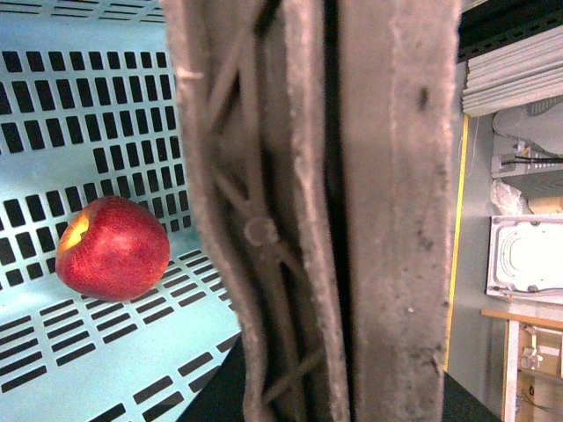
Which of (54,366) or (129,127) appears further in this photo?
(129,127)

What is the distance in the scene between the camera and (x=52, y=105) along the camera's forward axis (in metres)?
0.237

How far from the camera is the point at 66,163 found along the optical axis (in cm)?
24.9

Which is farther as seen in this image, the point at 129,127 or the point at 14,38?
the point at 129,127

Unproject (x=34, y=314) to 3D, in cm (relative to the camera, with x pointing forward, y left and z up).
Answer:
(25.7, 18.2, -7.3)

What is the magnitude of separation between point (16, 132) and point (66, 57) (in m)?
0.061

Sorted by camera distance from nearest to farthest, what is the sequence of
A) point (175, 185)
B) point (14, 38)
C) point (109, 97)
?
point (14, 38), point (109, 97), point (175, 185)

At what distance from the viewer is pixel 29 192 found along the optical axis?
242 millimetres

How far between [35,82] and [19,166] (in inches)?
2.26

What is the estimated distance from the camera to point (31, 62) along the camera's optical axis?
0.738 ft

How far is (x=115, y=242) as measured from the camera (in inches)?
9.33

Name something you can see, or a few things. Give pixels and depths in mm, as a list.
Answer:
- apple (113,249): 237 mm

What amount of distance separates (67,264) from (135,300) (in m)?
0.056

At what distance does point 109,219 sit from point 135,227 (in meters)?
0.018

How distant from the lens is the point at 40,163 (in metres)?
0.240

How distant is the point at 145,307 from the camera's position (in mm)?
259

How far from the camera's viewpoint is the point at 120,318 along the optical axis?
24.9 centimetres

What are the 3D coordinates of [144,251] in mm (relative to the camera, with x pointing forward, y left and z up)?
(248, 97, -25)
